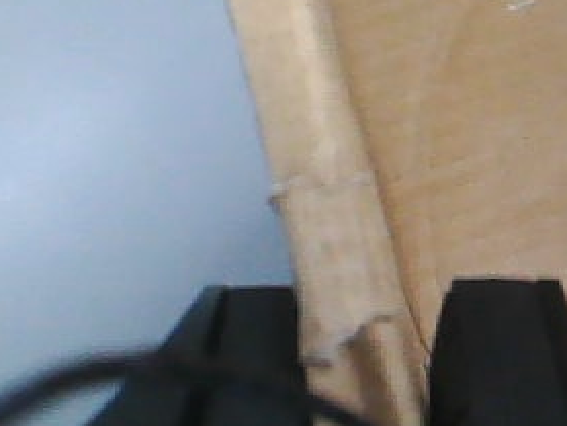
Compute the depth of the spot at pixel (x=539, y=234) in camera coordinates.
It's 0.285 metres away.

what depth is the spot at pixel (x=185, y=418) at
Depth: 0.087 metres.

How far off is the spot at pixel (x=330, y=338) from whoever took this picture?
Somewhere near 0.100 metres.

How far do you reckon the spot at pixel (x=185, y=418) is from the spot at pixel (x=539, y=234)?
They're about 0.213 metres apart.

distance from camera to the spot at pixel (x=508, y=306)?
It's about 0.102 metres away.

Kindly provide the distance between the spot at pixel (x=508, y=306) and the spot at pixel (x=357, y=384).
Roughly 0.017 metres.

